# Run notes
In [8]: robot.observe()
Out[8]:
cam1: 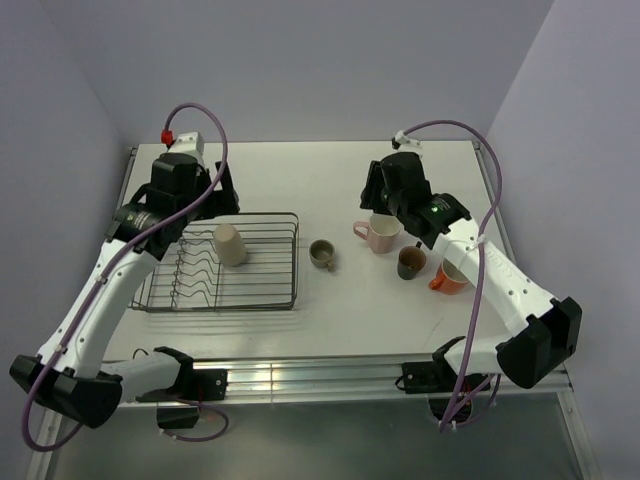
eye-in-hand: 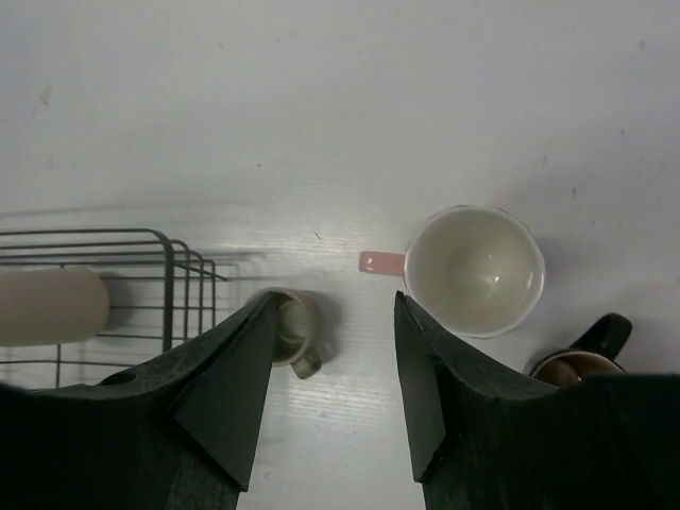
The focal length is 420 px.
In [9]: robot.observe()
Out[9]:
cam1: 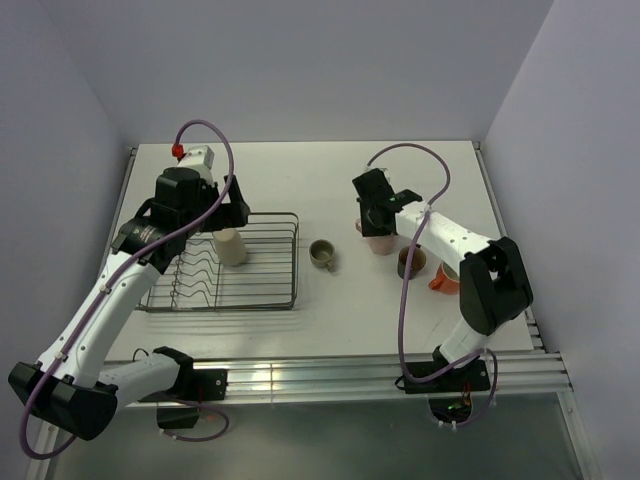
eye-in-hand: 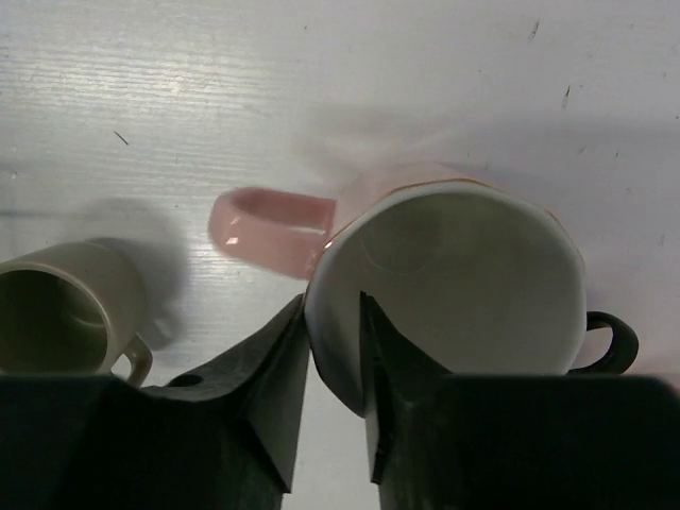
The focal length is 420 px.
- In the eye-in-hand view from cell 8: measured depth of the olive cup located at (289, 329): 39 cm
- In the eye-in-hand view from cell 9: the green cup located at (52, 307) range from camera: 21 cm
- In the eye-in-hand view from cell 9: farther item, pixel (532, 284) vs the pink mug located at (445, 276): the pink mug located at (445, 276)
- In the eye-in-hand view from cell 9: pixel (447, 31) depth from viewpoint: 20 cm
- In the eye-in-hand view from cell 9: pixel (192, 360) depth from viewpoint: 25 cm
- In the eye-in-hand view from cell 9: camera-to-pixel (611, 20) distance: 20 cm
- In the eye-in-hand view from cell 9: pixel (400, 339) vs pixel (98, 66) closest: pixel (400, 339)
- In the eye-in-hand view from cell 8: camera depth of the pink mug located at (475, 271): 36 cm
